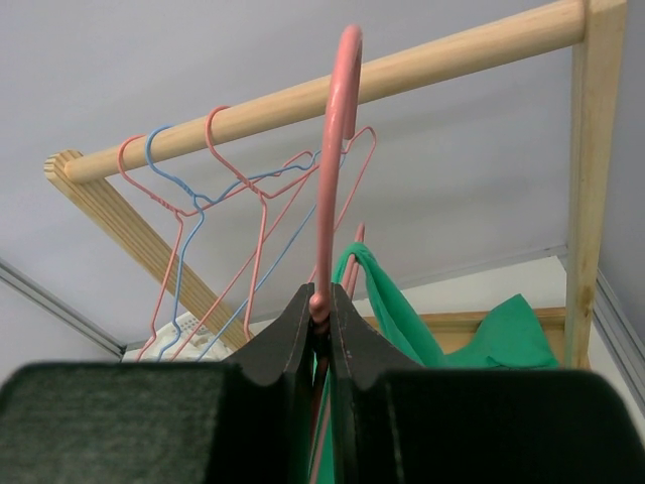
depth of the spot at [530, 324]
About 65.2 centimetres
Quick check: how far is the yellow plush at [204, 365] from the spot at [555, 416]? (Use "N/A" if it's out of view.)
N/A
What is the distance between the camera and the spot at [336, 100]?
About 10.2 centimetres
